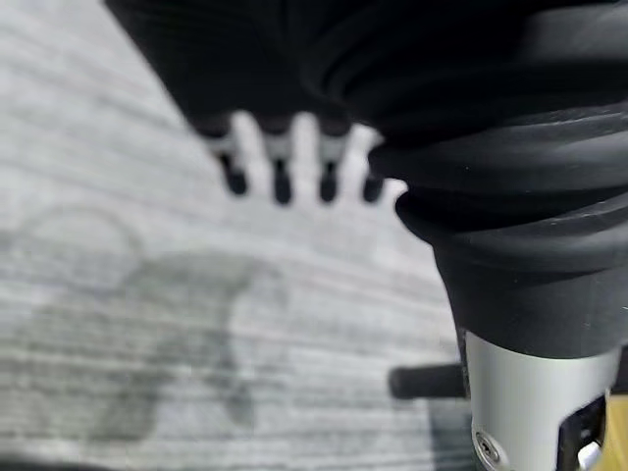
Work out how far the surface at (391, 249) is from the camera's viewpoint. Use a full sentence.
Along the camera's viewing axis, the surface at (391, 249) is 486 mm out.

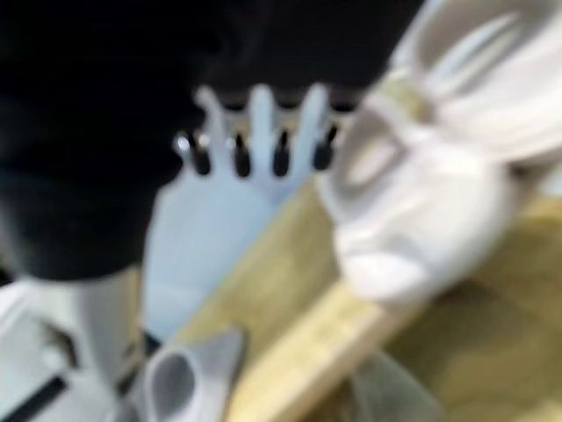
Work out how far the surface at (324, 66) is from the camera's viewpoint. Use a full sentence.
Along the camera's viewing axis, the surface at (324, 66) is 63 mm out.

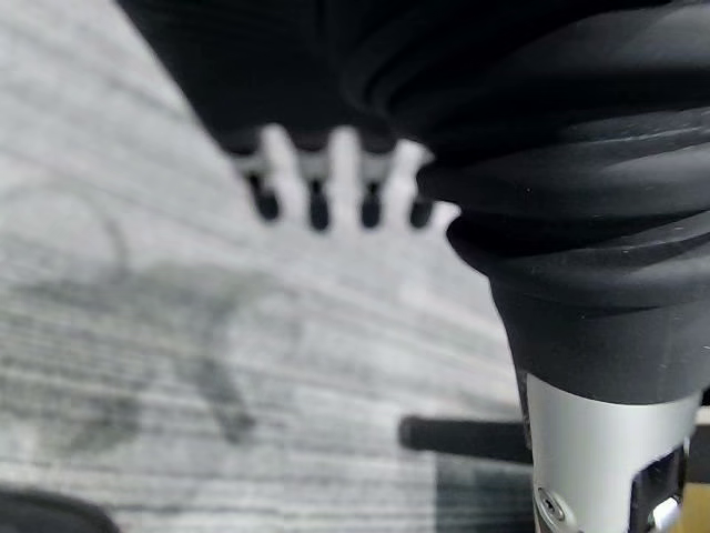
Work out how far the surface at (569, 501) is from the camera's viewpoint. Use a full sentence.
Along the camera's viewing axis, the surface at (569, 501) is 111 mm out.

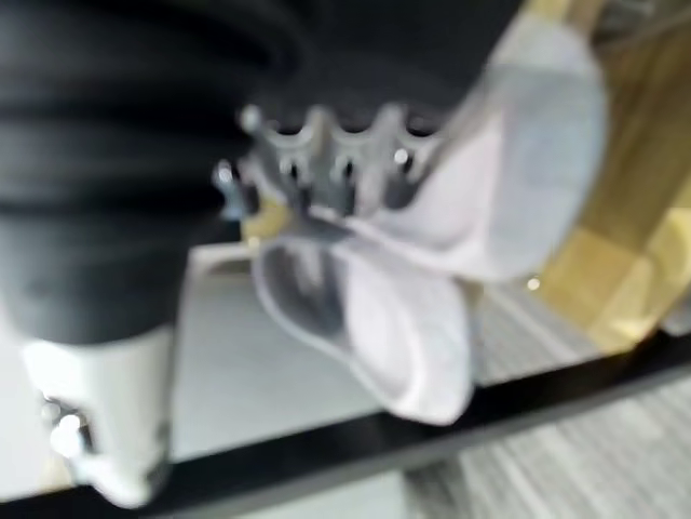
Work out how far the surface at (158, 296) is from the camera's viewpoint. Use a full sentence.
Along the camera's viewing axis, the surface at (158, 296) is 69 mm out.

